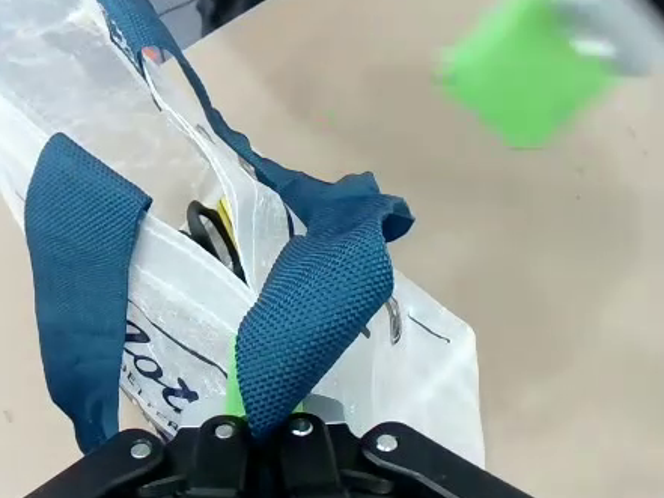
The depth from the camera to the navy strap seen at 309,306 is 4.9 inches.
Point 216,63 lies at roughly 18.3 inches from the camera.
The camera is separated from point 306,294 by 4.9 inches.
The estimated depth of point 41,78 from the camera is 6.0 inches.
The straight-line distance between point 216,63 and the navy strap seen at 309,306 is 15.7 inches.
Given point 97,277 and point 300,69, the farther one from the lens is point 300,69.
